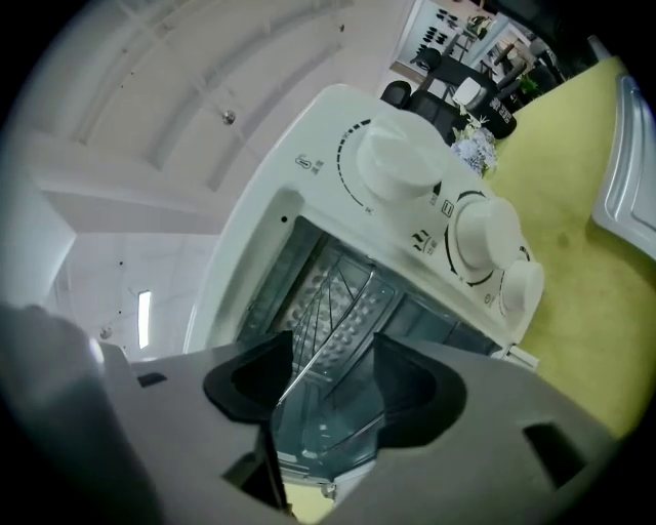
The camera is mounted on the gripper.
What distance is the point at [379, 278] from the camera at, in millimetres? Its depth is about 324 mm.
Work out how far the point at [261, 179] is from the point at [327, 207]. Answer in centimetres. About 3.3 cm.
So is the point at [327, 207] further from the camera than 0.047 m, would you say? Yes.
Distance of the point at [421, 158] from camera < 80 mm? Yes.
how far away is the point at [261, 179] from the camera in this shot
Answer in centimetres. Somewhere near 6.3 cm.
